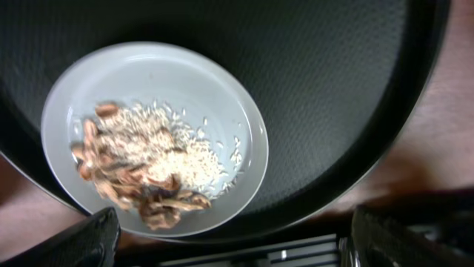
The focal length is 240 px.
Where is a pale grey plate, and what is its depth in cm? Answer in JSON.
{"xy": [132, 73], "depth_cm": 18.9}
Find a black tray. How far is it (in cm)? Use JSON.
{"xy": [329, 59], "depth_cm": 20.0}
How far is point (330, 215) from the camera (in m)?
0.282
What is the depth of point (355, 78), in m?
0.208
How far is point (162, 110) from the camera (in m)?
0.207
